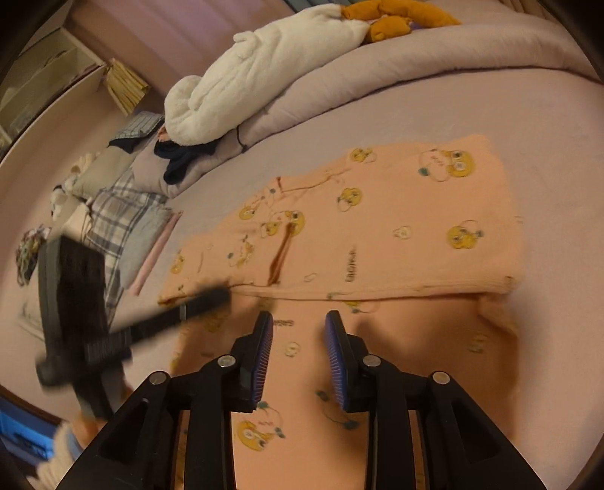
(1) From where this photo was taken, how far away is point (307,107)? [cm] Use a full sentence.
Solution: Point (307,107) appears at a camera distance of 37.6 centimeters.
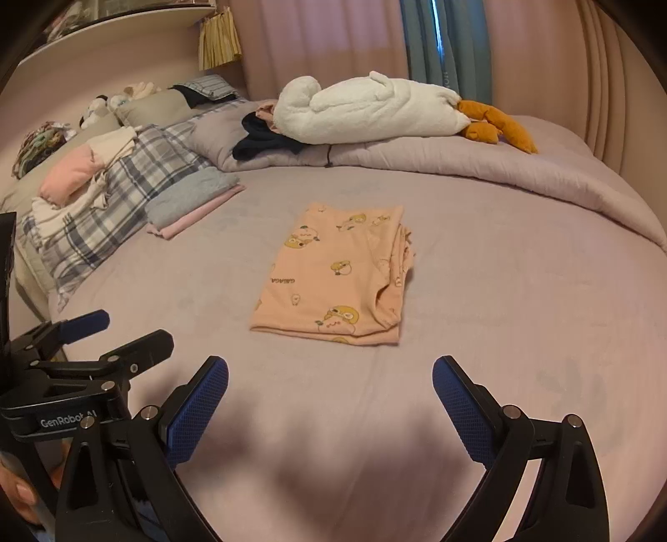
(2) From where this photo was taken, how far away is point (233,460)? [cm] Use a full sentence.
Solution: Point (233,460) appears at a camera distance of 18.5 centimeters.
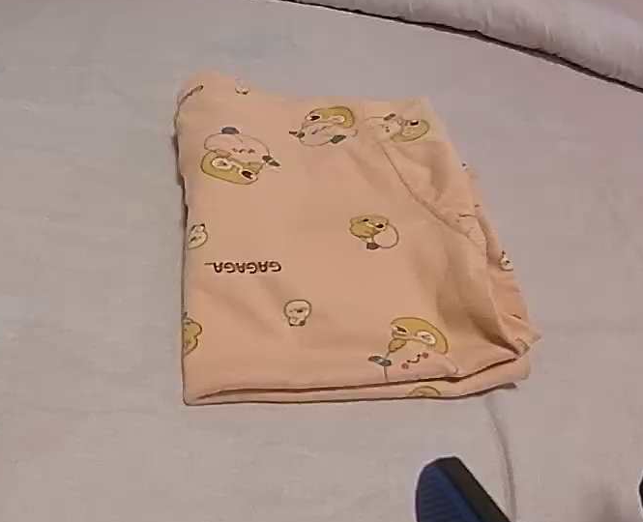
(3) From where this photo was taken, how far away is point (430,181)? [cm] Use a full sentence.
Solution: Point (430,181) appears at a camera distance of 35.2 centimeters.
